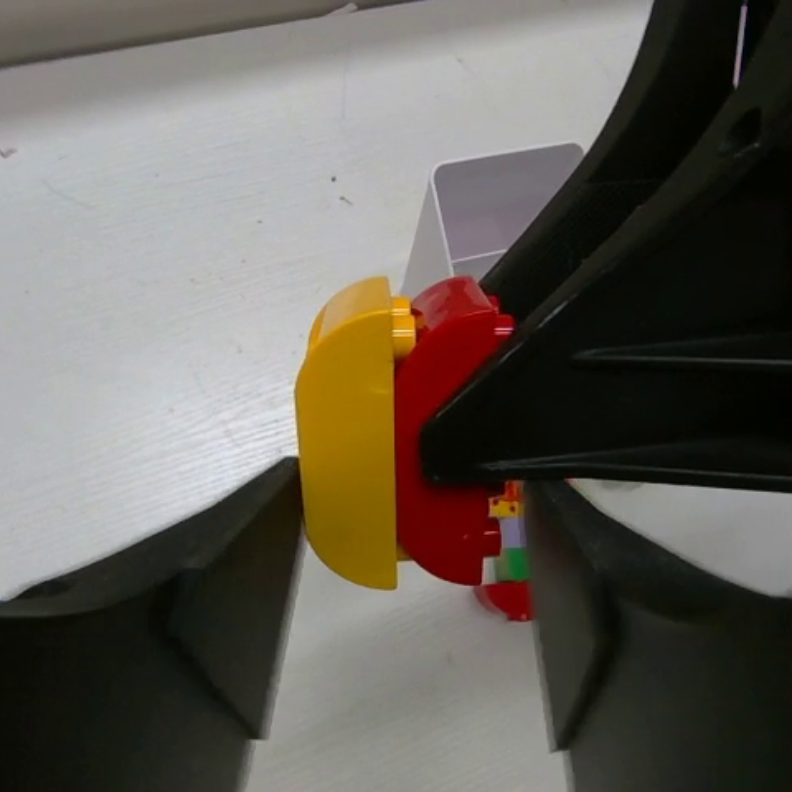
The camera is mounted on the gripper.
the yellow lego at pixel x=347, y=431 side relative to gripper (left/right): Left.
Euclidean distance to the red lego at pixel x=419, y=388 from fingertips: 1.2 inches.
